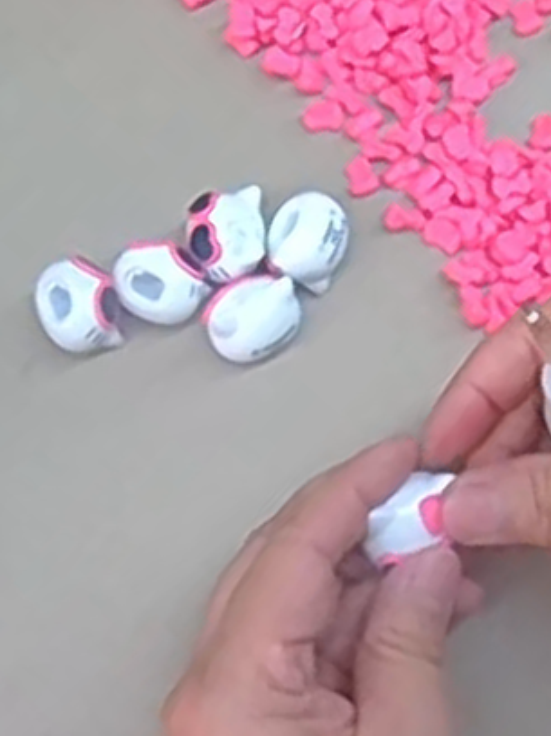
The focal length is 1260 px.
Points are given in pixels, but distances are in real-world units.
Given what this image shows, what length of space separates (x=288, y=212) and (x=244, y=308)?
3.3 centimetres

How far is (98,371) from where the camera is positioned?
1.168 feet

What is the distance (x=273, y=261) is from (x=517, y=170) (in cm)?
8.0

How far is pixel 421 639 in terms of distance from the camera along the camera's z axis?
0.290 m

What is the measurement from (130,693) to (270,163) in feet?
0.505

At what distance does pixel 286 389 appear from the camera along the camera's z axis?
1.177 feet

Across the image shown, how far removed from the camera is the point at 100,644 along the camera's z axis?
0.333m

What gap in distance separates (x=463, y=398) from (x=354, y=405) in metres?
0.061

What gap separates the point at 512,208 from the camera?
0.366 metres

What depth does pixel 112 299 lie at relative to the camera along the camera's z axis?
347 mm

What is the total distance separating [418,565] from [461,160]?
0.433 feet

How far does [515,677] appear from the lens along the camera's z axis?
33.6 centimetres

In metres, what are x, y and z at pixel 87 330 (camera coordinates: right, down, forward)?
(-0.051, -0.011, 0.344)

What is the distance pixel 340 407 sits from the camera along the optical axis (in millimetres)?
358

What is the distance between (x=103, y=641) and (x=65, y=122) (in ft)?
0.508

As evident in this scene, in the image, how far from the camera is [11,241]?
36.9cm

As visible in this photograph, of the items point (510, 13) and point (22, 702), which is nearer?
point (22, 702)

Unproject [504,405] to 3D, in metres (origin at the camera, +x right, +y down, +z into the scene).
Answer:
(0.055, 0.009, 0.305)

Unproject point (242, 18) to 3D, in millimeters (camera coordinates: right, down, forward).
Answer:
(-10, -110, 389)
